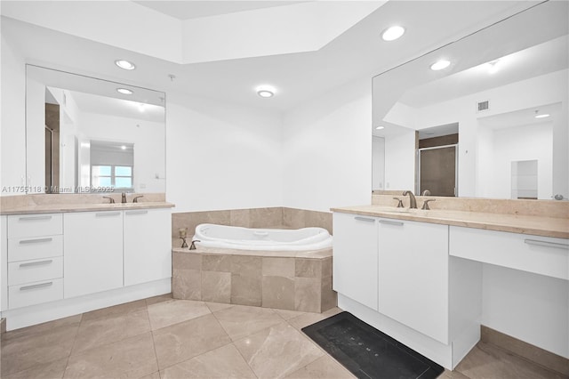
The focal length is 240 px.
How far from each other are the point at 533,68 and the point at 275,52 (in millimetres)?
1770

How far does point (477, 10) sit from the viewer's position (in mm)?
1551

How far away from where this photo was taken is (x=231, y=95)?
10.0ft

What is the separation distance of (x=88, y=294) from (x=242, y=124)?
2.49 metres

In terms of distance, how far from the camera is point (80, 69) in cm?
238

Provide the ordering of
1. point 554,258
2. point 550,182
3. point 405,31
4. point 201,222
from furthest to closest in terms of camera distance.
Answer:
1. point 201,222
2. point 405,31
3. point 550,182
4. point 554,258

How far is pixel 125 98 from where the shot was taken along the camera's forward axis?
269 cm

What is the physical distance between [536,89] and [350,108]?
1.44 metres

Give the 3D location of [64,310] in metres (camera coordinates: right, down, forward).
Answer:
(-1.81, 0.99, 1.99)

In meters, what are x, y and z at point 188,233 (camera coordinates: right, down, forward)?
(-1.18, 0.54, 2.96)

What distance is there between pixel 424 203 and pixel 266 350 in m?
1.63

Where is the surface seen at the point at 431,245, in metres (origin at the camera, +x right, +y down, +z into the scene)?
(0.87, 0.34, 1.44)

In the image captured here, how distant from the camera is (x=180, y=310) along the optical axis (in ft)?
6.87

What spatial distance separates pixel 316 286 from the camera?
2070 mm

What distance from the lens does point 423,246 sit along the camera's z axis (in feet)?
4.86

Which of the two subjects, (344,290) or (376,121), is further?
(376,121)

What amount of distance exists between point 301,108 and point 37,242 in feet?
9.88

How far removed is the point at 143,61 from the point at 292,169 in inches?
82.9

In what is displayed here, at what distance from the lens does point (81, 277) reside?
6.62ft

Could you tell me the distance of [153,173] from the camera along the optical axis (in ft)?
9.18

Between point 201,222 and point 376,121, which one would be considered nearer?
point 376,121

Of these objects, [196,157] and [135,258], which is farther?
[196,157]

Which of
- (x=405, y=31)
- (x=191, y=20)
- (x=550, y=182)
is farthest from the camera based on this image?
(x=191, y=20)
